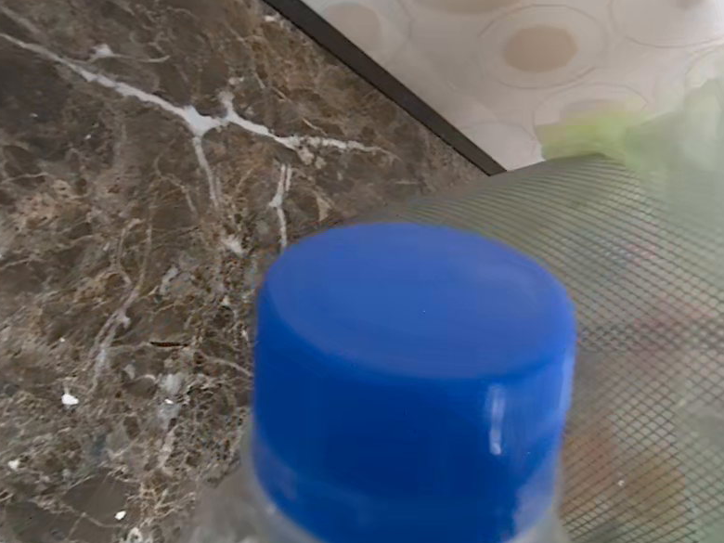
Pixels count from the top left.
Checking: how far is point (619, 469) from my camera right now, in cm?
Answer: Approx. 23.9 cm.
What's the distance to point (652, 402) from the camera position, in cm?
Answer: Approx. 22.5 cm.
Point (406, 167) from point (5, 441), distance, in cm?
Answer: Approx. 33.0 cm.
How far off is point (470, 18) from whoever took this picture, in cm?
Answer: Approx. 46.5 cm.
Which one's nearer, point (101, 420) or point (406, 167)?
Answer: Point (101, 420).
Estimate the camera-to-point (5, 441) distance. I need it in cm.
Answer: Approx. 26.0 cm.
